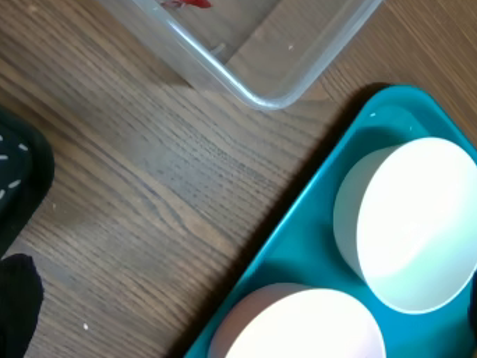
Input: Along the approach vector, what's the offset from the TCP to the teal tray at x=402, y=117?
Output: ~0.246 m
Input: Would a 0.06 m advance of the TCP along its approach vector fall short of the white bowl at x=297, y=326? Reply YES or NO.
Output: YES
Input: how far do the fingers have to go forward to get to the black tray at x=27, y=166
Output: ~0.134 m
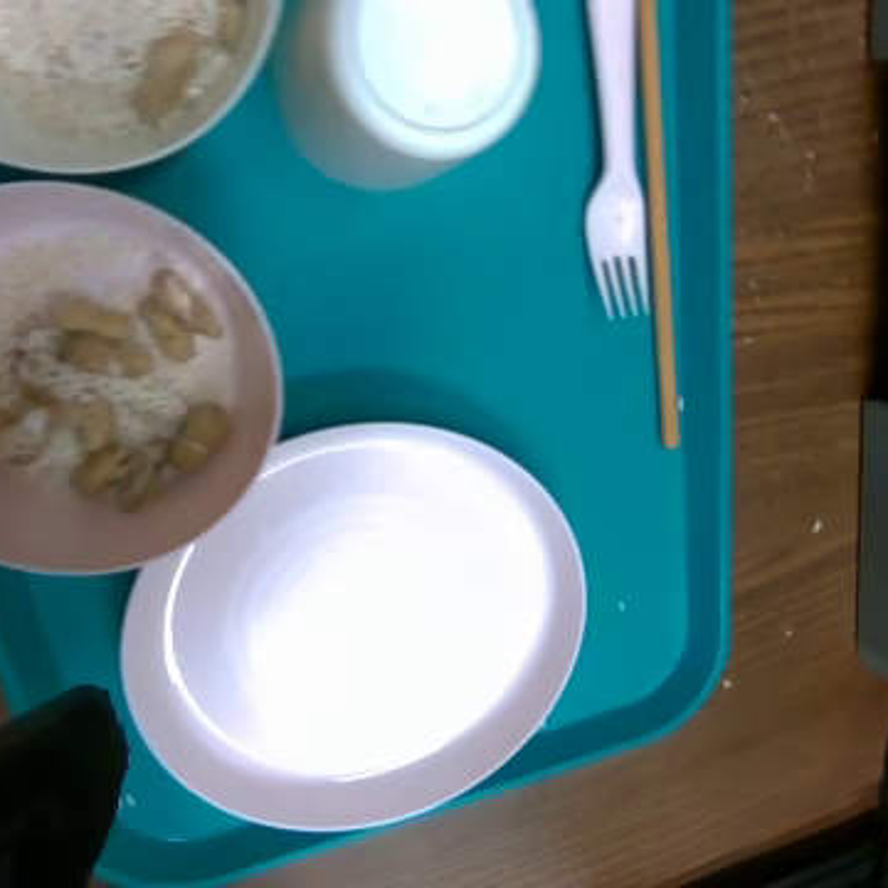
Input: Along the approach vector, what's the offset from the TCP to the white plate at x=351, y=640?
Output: ~0.200 m
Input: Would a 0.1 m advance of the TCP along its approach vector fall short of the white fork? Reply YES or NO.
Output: YES
